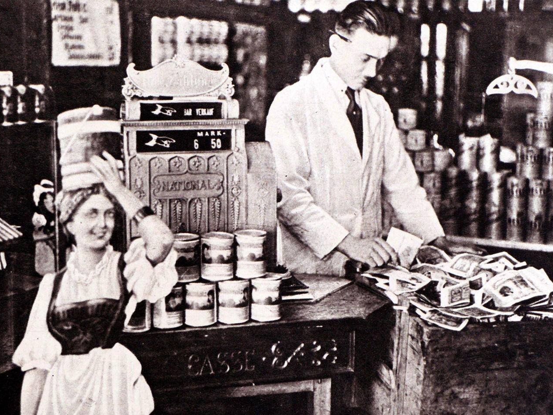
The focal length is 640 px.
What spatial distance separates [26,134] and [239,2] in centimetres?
105

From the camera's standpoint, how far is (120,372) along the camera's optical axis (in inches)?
92.6

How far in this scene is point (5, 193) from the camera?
96.8 inches

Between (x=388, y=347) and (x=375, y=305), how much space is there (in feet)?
0.57

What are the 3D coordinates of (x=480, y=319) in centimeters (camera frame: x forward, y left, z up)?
(237, -75, -41)

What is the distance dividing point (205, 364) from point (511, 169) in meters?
1.82

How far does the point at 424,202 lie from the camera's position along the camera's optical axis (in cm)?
310

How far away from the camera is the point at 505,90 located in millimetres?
3087

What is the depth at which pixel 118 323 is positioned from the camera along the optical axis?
2357mm

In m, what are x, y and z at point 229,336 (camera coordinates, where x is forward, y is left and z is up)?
(2.32, 0.17, -0.47)

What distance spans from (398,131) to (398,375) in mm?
1179

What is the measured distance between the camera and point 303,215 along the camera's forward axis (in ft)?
9.43

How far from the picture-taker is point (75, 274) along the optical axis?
7.82 feet

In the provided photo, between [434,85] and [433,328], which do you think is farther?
[434,85]

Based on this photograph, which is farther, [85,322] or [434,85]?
[434,85]

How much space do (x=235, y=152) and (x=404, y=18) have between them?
111 cm

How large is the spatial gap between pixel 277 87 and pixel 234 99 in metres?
0.40

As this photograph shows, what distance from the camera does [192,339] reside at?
2295 millimetres

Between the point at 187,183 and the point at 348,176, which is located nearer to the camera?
the point at 187,183

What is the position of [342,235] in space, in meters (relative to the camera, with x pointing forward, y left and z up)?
(2.87, -0.30, -0.12)

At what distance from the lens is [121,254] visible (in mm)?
2409
